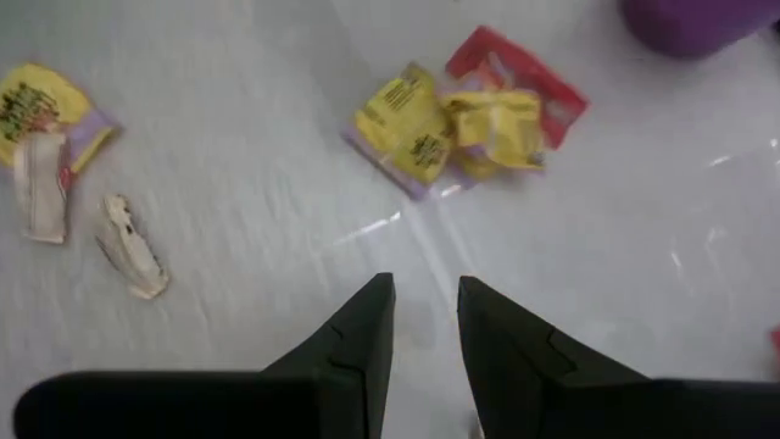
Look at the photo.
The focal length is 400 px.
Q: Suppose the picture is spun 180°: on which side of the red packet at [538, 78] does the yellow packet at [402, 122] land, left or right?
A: right
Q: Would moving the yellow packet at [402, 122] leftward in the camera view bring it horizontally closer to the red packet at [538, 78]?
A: no
